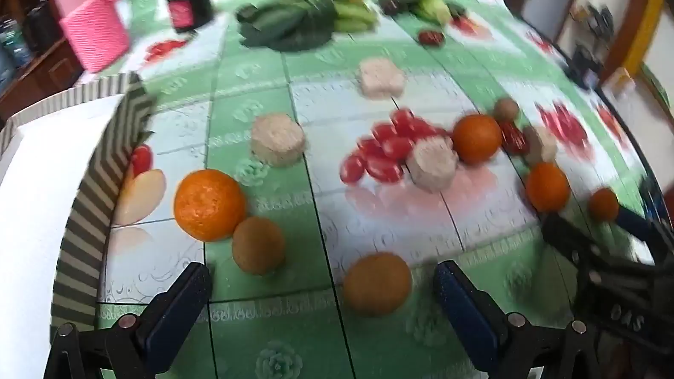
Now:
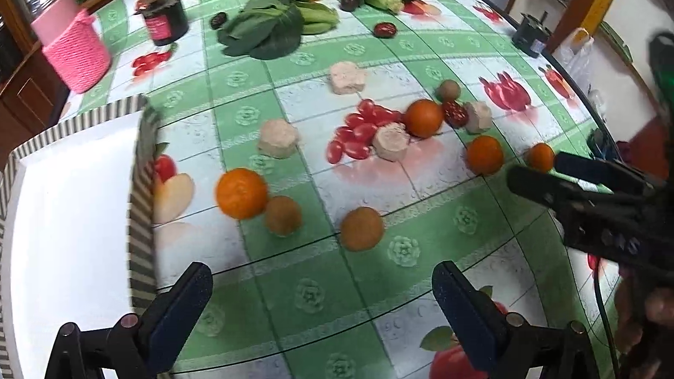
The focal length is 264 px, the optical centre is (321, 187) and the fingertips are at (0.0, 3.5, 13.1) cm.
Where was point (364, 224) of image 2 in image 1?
[382, 277]
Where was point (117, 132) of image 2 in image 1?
[106, 112]
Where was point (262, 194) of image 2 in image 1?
[233, 210]
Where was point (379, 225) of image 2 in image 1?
[404, 283]
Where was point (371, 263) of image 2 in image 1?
[379, 335]
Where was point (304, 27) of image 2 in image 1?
[336, 23]
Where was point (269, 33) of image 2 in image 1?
[295, 25]
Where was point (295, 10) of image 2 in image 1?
[328, 2]
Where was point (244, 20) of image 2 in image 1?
[270, 10]
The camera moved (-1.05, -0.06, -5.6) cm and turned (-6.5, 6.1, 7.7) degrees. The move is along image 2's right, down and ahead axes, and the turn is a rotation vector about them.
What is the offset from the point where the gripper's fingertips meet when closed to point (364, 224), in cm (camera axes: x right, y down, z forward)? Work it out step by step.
Same point in image 1: (382, 277)
Lens distortion: too large to triangulate
Depth by eye ≈ 15.1 cm
Right of the camera = (x - centre x) * depth / focal length = (364 - 321) * 15.1 / 264 = 2.5 cm
Down from the camera = (y - centre y) * depth / focal length = (224 - 187) * 15.1 / 264 = 2.1 cm
From the fingertips = (right, down, depth) - fingertips = (2.5, 2.1, 15.1) - (0.0, 3.5, 13.1) = (2.5, -1.4, 2.0) cm
Between the fingers? no
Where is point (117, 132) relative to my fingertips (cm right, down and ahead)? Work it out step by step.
Same point in image 1: (106, 112)
Lens distortion: too large to triangulate
Depth by eye ≈ 19.2 cm
Right of the camera ≈ -19.5 cm
Down from the camera ≈ -5.3 cm
From the fingertips = (right, down, depth) - fingertips = (-19.5, -5.3, 19.2) - (0.0, 3.5, 13.1) = (-19.5, -8.8, 6.1) cm
Between the fingers? no
